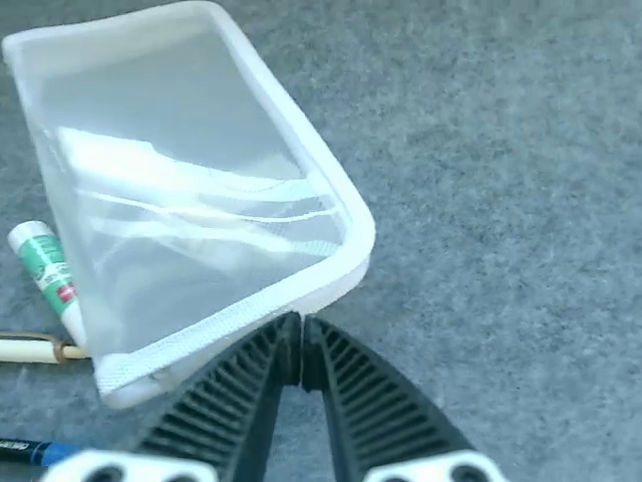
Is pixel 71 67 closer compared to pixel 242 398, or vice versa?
pixel 242 398

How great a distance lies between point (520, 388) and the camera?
177mm

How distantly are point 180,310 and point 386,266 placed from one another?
96mm

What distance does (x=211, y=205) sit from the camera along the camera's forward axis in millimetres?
225

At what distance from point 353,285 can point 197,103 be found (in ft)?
0.479

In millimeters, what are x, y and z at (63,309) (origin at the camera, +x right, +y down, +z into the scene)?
(-122, 31, 206)

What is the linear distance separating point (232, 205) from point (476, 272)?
12.0 cm

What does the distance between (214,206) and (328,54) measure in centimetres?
11.3

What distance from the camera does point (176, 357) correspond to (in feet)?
0.524

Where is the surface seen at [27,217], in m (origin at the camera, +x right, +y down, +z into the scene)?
(-0.168, -0.013, 0.250)

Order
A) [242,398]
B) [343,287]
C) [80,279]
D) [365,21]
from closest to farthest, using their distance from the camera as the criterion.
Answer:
[242,398] → [343,287] → [80,279] → [365,21]

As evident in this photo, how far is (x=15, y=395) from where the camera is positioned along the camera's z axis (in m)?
0.212

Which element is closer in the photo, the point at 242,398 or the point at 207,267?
the point at 242,398

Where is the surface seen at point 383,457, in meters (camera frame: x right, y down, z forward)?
(0.009, 0.038, 0.080)

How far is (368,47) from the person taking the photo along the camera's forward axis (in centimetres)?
25.9

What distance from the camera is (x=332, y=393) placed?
0.098 metres

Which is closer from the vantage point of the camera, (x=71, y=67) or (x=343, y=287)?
(x=343, y=287)

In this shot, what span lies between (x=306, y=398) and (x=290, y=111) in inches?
5.18

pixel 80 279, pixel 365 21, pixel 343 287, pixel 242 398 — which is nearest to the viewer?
pixel 242 398

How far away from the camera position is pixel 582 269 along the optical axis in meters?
0.189

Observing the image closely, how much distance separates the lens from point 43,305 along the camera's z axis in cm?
22.7

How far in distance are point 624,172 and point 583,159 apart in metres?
0.018

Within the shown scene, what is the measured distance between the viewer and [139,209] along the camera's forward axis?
0.758 feet
